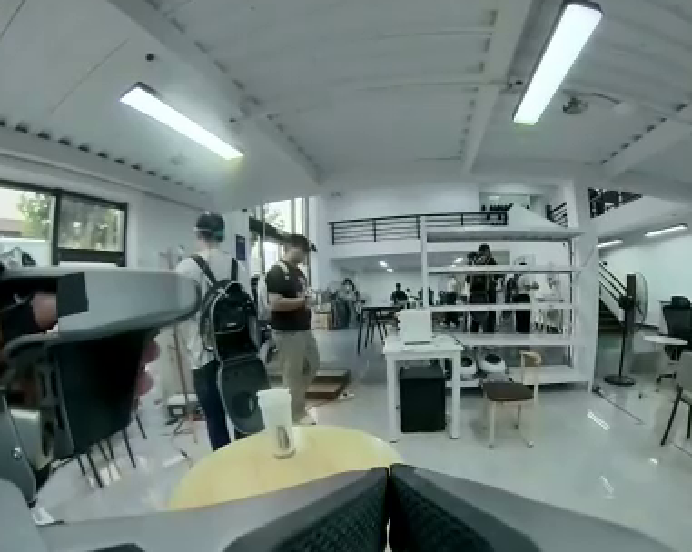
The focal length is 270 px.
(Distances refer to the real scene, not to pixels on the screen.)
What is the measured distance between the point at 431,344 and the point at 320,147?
2520mm

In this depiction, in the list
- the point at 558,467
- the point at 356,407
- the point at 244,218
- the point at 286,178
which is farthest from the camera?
the point at 244,218

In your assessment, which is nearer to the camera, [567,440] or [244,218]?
[567,440]

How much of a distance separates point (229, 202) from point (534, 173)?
426.4 centimetres

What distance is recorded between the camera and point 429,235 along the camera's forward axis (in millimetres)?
2919

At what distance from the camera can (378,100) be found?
2347 millimetres

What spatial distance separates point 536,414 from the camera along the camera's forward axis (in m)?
1.908

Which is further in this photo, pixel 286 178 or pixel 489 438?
pixel 286 178

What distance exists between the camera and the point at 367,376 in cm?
370.6

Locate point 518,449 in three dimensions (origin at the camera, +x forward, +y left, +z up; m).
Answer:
(1.454, -1.225, -1.220)

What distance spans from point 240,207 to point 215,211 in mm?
440

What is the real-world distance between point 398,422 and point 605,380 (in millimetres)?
2802

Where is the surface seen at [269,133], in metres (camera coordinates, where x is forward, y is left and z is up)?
(2.592, 0.751, 1.384)

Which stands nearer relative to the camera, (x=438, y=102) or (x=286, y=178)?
(x=438, y=102)

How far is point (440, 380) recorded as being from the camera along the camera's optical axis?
1.958m

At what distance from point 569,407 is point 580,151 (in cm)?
309.5

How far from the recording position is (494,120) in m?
2.443

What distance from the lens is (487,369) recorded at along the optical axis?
2559 mm

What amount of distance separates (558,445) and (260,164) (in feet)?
13.808

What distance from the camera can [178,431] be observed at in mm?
2259

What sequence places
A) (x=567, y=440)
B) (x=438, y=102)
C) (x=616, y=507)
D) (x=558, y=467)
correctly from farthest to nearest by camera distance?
(x=438, y=102)
(x=567, y=440)
(x=558, y=467)
(x=616, y=507)

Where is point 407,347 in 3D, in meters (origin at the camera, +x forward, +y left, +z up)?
(1.994, -0.468, -0.545)

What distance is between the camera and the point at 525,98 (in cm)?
158.2
